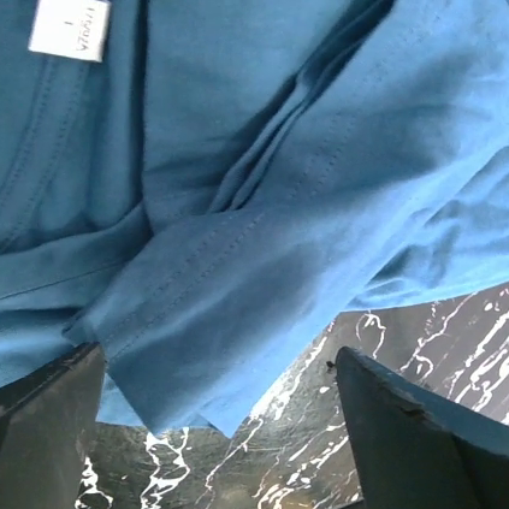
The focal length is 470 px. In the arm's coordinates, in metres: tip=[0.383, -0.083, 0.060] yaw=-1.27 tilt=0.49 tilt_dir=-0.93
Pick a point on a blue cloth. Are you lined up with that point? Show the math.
Blue cloth: at (274, 165)
Where the gripper would land: (220, 351)
Gap right in the image ≈ 0.035 m
Gap up in the image ≈ 0.042 m
Image right, in the arm's axes = (cos(yaw), sin(yaw)) = (cos(-1.27), sin(-1.27)) = (0.296, -0.955)
Image up, in the arm's axes = (-sin(yaw), cos(yaw)) = (0.955, 0.296)
Move = gap right × image right + gap up × image up = 0.035 × (0.296, -0.955) + 0.042 × (0.955, 0.296) = (0.050, -0.021) m
New position = tip + move = (0.383, -0.083) + (0.050, -0.021) = (0.433, -0.104) m
Length of the move = √(0.050² + (-0.021)²) = 0.054 m
Lined up (within 0.02 m)? 0.054 ≥ 0.02, so no
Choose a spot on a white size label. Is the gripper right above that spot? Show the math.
White size label: at (71, 24)
Where the gripper would land: (220, 351)
Gap right in the image ≈ -0.022 m
Gap up in the image ≈ 0.087 m
Image right, in the arm's axes = (cos(yaw), sin(yaw)) = (cos(-1.27), sin(-1.27)) = (0.296, -0.955)
Image up, in the arm's axes = (-sin(yaw), cos(yaw)) = (0.955, 0.296)
Move = gap right × image right + gap up × image up = -0.022 × (0.296, -0.955) + 0.087 × (0.955, 0.296) = (0.077, 0.047) m
New position = tip + move = (0.383, -0.083) + (0.077, 0.047) = (0.460, -0.036) m
Length of the move = √(0.077² + 0.047²) = 0.090 m
Lined up (within 0.02 m)? 0.090 ≥ 0.02, so no
